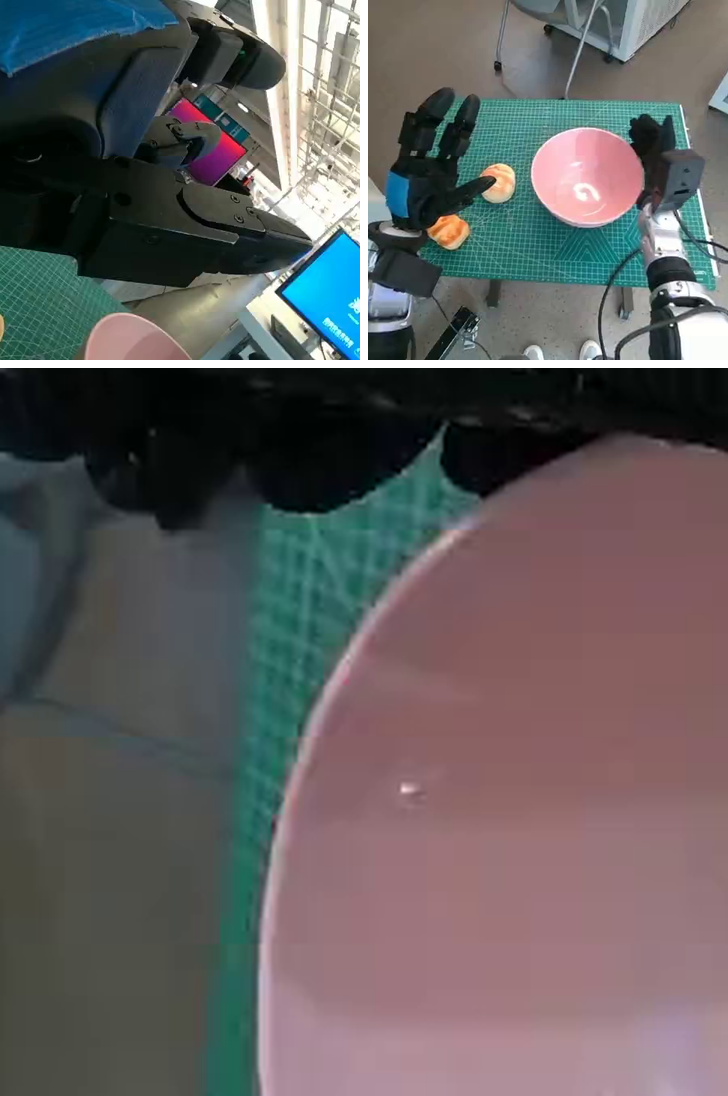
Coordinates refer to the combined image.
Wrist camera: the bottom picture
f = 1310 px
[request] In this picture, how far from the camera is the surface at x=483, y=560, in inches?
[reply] 5.1
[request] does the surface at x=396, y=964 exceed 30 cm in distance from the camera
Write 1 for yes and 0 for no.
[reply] 0
